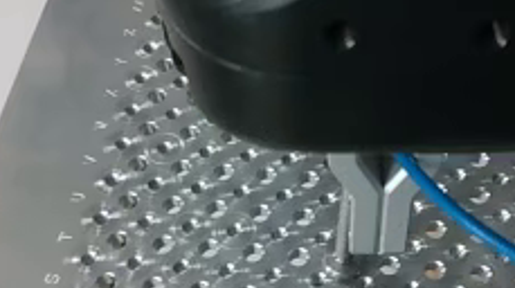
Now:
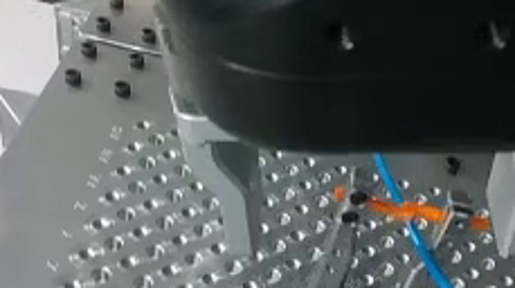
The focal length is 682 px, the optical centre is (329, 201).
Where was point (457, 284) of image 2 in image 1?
out of view
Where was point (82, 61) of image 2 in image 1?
out of view
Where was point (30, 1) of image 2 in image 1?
out of view
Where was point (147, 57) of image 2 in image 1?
out of view
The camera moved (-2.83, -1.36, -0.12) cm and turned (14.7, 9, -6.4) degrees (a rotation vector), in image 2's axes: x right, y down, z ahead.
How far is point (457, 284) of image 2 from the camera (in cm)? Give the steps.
In image 1: out of view, so can't triangulate
Estimated depth ≈ 37.7 cm
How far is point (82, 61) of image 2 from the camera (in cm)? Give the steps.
In image 1: out of view, so can't triangulate
Estimated depth ≈ 42.9 cm
